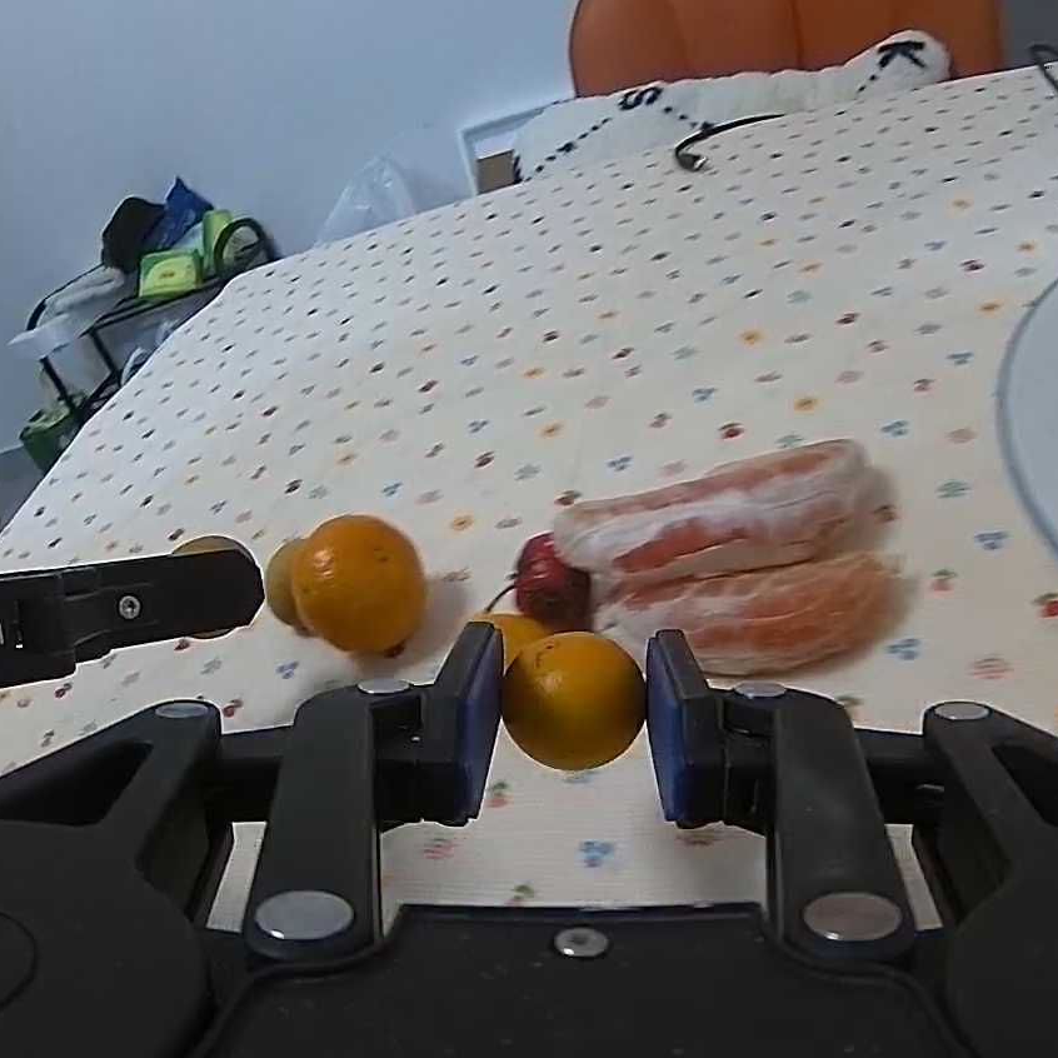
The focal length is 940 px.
[request] Quick one: the orange fruit at 355,572 wider than 1.6 cm?
[reply] Yes.
[request] Holding the camera still, in which sideways direction must the orange fruit at 355,572 be moved to be centred in the image?
[reply] right
